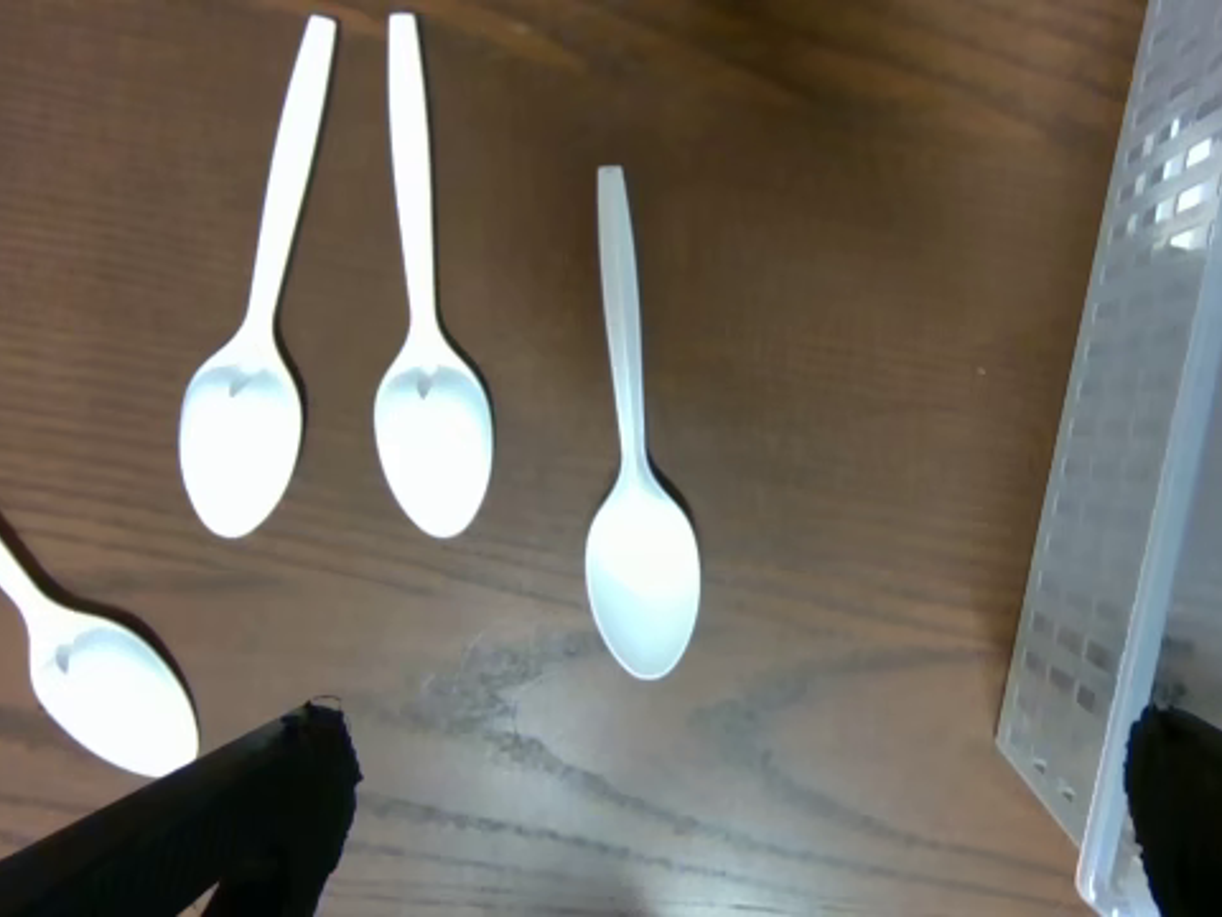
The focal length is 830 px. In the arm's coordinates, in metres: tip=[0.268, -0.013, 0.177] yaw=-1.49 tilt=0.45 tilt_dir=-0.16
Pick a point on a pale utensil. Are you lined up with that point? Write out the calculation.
Pale utensil: pixel (642, 571)
Where the gripper would land: (665, 548)
Error right in the image: about -0.008 m
Error up in the image: about -0.007 m
Image right, in the arm's axes = (cos(yaw), sin(yaw)) = (cos(-1.49), sin(-1.49)) = (0.081, -0.997)
Image up, in the arm's axes = (-sin(yaw), cos(yaw)) = (0.997, 0.081)
Move = error right * image right + error up * image up = -0.008 * (0.081, -0.997) + (-0.007) * (0.997, 0.081) = (-0.008, 0.007) m
New position = tip + move = (0.268, -0.013) + (-0.008, 0.007) = (0.260, -0.006) m
Length of the move = sqrt((-0.008)^2 + 0.007^2) = 0.011 m
Lined up (within 0.02 m)? 0.011 < 0.02, so yes
